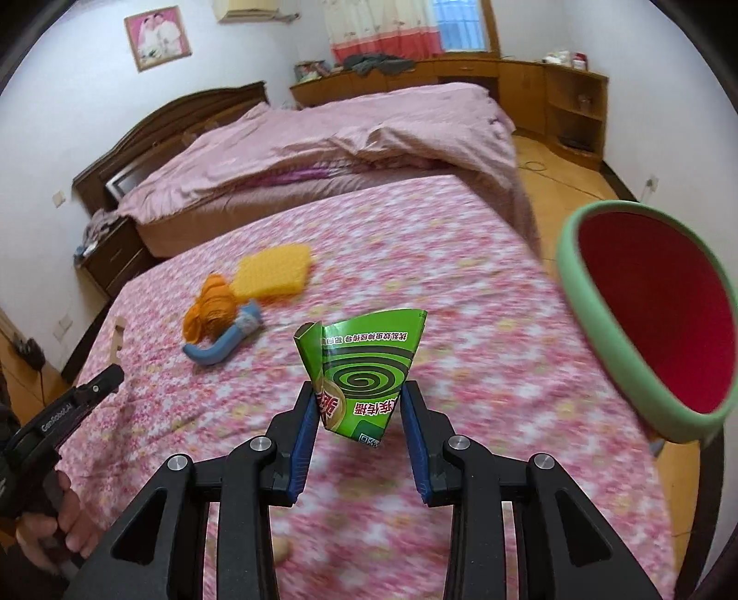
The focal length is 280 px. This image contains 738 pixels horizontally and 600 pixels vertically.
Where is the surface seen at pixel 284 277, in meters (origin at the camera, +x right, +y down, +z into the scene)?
(-0.065, -0.032, 0.230)

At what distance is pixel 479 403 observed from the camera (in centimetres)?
14.0

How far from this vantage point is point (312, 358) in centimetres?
11.6

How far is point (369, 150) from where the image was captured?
2.024ft

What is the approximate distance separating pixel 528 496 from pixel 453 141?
0.651 m

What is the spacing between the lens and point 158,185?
1.275 m

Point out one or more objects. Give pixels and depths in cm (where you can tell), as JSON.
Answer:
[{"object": "green-rimmed red bin", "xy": [645, 314]}, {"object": "crushed green mosquito-coil box", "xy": [364, 369], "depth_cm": 11.4}]

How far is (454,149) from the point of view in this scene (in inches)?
20.51

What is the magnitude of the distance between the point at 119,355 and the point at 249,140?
1689 mm

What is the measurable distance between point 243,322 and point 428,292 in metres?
0.141

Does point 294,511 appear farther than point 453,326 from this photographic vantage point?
No

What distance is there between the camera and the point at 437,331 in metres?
0.178

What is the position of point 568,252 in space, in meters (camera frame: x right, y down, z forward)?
(0.152, -0.047, 0.167)

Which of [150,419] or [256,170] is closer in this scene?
[150,419]

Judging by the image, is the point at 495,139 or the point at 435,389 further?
the point at 495,139

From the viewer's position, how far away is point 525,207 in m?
0.559

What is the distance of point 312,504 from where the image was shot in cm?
12.3

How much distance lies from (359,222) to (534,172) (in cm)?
186.5
